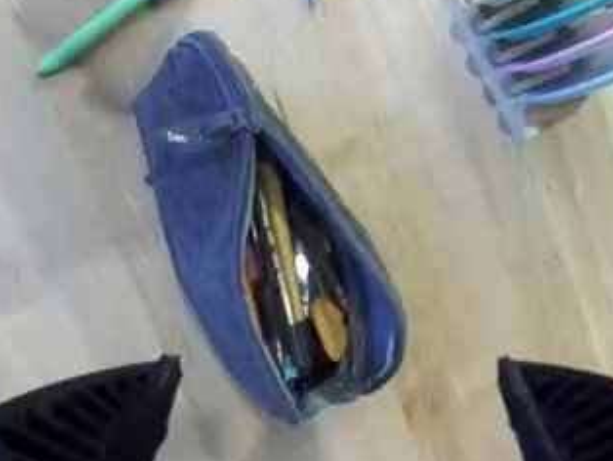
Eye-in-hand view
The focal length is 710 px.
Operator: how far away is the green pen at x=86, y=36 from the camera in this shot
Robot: About 42 centimetres.
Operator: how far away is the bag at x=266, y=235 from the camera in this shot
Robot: About 43 centimetres.
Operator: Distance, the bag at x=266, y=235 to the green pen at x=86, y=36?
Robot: About 16 centimetres.
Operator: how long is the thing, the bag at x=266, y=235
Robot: About 23 centimetres.
